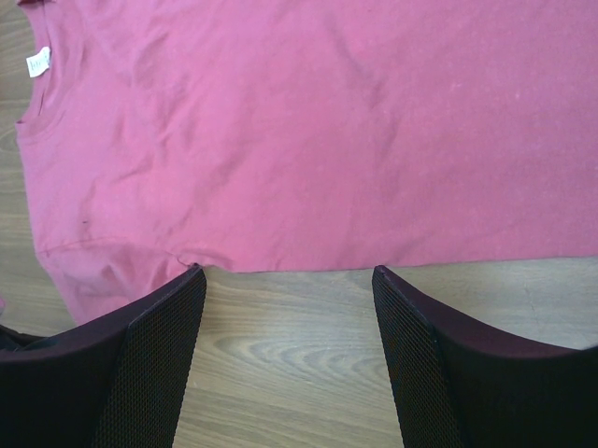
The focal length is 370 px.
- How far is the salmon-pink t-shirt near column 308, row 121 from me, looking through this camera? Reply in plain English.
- By my estimate, the salmon-pink t-shirt near column 308, row 121 is 29.7 centimetres from the camera.
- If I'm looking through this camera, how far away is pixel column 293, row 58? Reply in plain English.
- Along the camera's viewing axis, pixel column 293, row 58 is 30.5 centimetres out.
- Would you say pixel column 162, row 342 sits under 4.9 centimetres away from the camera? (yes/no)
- No.
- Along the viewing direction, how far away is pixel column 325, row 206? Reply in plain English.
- The depth of pixel column 325, row 206 is 28.8 centimetres.
